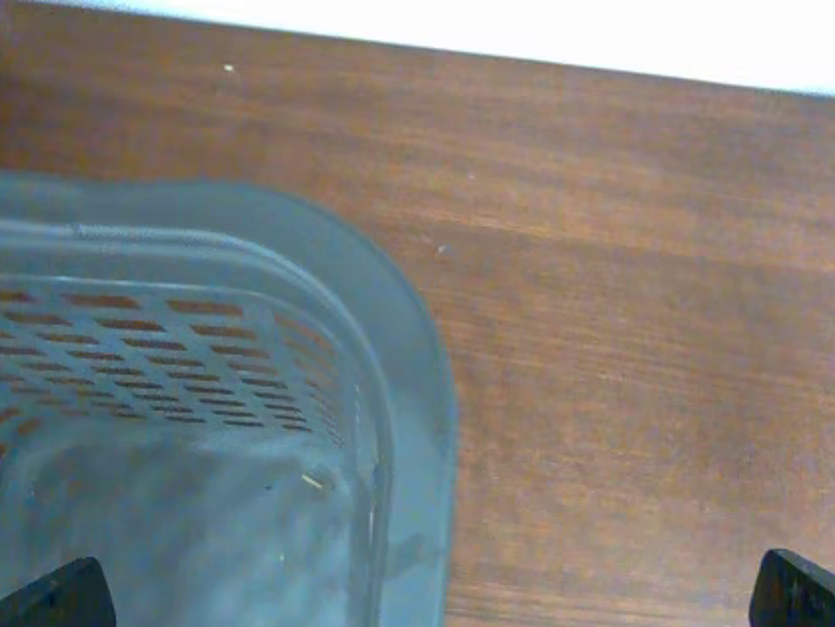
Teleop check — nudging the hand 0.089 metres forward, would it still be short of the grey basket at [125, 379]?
yes
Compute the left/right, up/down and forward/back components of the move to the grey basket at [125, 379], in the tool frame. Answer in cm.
15.5 centimetres to the left, then 7.8 centimetres down, then 21.5 centimetres forward
